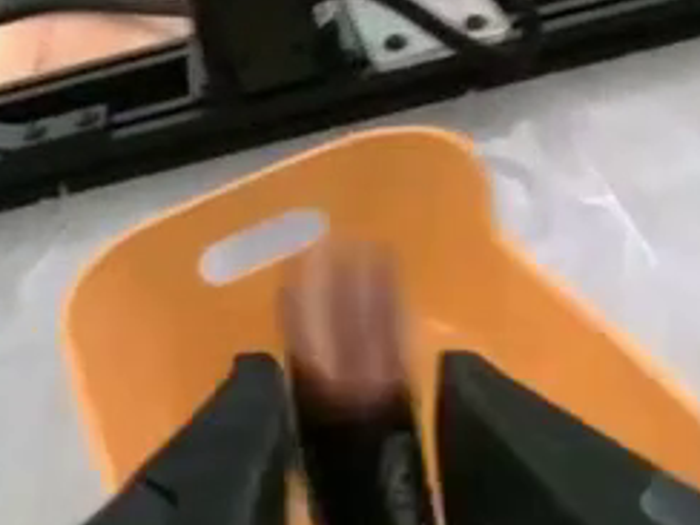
**Question:** Pixel <454, 440> — depth, in centimetres?
**Answer:** 9.7

**Question:** Could you estimate how far pixel <271, 61> is from the camera, in centimetres?
**Answer:** 34.0

**Question:** distance from camera to pixel <282, 182>, in centimetres?
**Answer:** 23.0

**Question:** I want to know how far pixel <601, 173> is from the camera. (in centimetres)
**Answer:** 30.9

**Question:** Along the viewing direction, how far away is pixel <615, 342>, in centimetres?
**Answer:** 20.2

